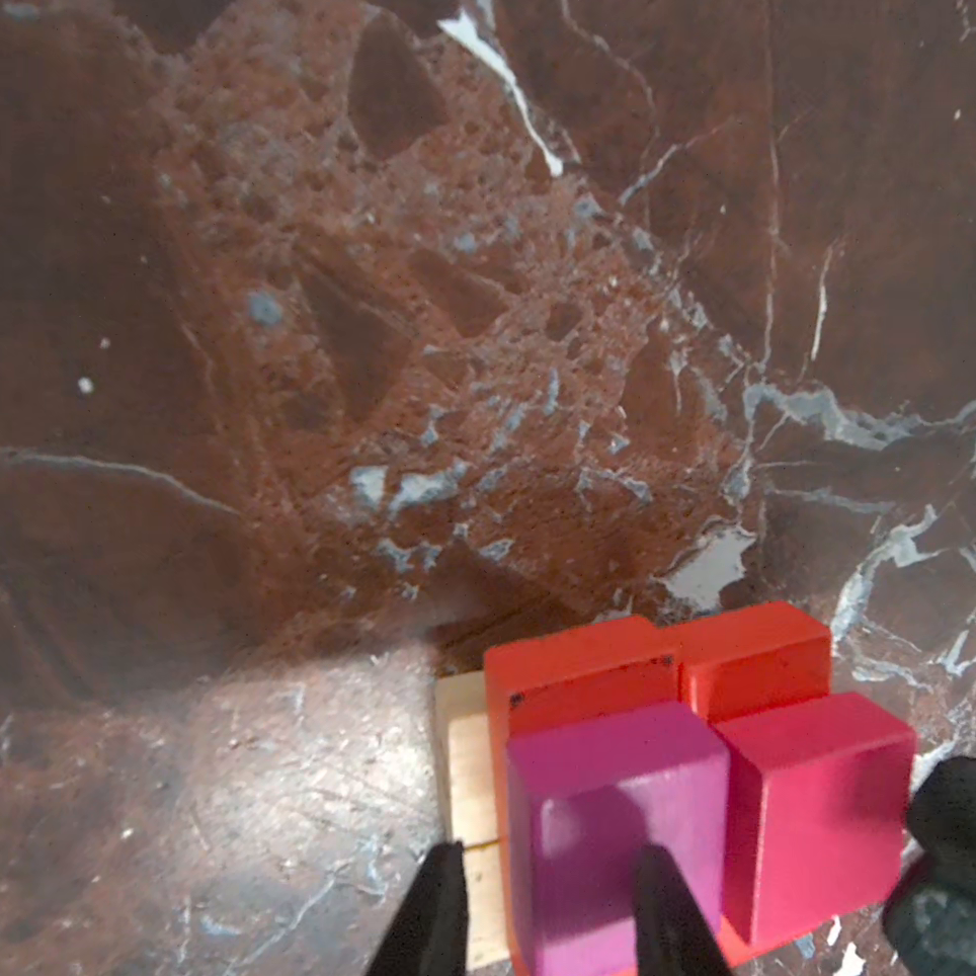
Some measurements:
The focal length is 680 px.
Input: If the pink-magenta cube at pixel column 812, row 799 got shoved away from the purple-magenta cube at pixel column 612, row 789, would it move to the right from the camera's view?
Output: yes
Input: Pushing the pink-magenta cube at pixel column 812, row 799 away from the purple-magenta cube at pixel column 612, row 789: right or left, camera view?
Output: right
